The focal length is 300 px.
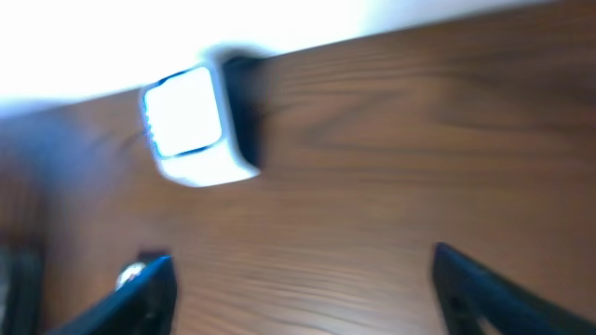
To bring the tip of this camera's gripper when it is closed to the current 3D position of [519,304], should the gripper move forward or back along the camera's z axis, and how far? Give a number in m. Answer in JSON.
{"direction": "back", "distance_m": 0.031}

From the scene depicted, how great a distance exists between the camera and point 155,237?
40.5 cm

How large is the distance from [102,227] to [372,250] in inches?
15.89

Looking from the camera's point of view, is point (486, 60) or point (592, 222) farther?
point (486, 60)

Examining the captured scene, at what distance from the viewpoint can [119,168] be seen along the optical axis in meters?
0.460

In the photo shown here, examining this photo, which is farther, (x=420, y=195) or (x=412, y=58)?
(x=412, y=58)

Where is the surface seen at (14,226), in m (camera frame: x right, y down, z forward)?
(-0.531, 0.114, 0.566)

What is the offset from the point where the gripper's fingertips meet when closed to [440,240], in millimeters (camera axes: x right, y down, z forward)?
(126, 30, 167)

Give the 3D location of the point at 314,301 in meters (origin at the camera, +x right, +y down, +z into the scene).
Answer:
(0.019, 0.134, 0.300)

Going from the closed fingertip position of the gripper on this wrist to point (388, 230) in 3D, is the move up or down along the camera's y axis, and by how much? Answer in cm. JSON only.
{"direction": "down", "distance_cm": 2.5}

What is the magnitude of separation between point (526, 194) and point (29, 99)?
0.762 metres

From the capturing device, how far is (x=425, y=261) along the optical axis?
0.264m

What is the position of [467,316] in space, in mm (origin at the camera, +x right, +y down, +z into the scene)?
(47, 41, 81)

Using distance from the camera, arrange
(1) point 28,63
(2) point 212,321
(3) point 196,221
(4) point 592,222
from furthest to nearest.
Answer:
(1) point 28,63 > (3) point 196,221 > (2) point 212,321 > (4) point 592,222

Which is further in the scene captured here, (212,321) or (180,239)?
(180,239)

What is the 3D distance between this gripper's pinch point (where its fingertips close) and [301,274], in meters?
0.228

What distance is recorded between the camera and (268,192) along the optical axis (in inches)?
13.45

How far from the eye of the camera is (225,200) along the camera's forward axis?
1.197ft

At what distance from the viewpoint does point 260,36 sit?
33.2 centimetres

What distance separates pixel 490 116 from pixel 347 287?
0.656 ft

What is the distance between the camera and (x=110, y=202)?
457 mm

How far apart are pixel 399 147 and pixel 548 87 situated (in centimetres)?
12.6

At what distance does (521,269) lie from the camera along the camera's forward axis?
9.21 inches

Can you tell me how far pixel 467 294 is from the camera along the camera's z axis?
0.075 meters

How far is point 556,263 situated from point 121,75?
54.7 centimetres

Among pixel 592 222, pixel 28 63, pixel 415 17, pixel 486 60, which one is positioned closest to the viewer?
pixel 592 222

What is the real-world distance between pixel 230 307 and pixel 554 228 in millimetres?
314
